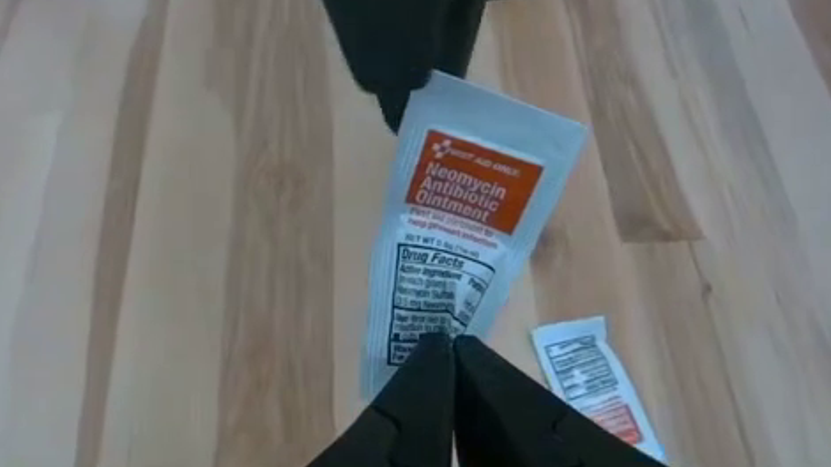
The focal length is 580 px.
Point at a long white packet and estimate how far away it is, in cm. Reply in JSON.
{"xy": [488, 151], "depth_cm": 10.4}
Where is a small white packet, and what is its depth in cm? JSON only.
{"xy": [591, 382], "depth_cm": 23.5}
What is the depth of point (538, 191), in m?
0.106
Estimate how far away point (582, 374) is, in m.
0.237
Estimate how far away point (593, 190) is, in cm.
27.6
